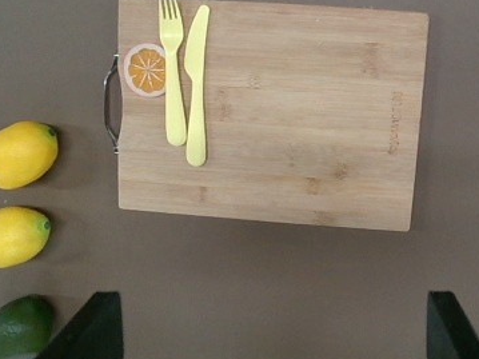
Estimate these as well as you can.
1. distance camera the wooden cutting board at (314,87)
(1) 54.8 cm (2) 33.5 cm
(1)
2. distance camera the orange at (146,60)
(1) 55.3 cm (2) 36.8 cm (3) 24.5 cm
(1)
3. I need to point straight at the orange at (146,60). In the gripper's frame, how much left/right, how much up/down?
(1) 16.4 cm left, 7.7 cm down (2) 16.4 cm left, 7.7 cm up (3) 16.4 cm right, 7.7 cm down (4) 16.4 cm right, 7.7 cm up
(2)
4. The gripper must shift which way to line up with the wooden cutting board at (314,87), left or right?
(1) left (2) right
(2)
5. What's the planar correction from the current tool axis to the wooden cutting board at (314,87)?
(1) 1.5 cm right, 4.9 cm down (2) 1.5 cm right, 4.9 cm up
(2)
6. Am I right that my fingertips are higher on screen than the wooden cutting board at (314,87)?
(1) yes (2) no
(2)
